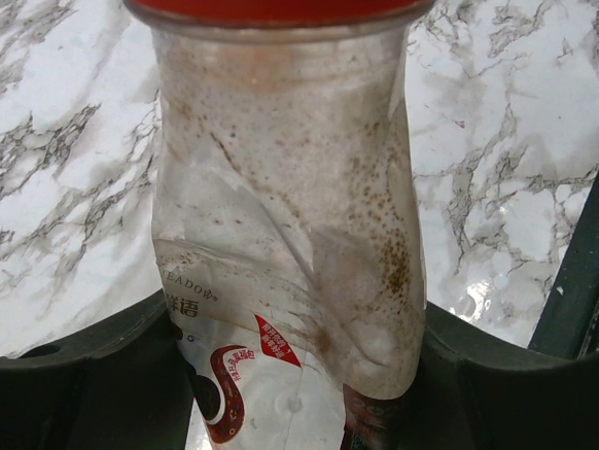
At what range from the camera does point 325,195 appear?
6.6 cm

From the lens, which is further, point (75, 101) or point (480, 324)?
point (75, 101)

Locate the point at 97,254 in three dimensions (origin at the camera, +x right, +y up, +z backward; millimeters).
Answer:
(-145, -21, -291)

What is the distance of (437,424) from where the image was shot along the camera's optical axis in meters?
0.076

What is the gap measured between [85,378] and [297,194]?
4.8 centimetres

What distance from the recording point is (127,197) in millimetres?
307

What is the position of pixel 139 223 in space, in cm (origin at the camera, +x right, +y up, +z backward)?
(-11.8, 0.1, -29.9)

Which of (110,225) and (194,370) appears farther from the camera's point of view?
(110,225)

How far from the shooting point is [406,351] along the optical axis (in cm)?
7.9

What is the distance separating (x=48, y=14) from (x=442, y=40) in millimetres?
370

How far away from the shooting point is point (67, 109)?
341 mm

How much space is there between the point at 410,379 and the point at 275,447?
41 millimetres

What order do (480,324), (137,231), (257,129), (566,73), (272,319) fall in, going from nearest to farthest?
(257,129)
(272,319)
(480,324)
(137,231)
(566,73)

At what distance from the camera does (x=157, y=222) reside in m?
0.086

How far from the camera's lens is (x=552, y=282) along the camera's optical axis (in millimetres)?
273

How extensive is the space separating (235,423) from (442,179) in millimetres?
253

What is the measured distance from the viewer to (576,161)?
0.308 meters
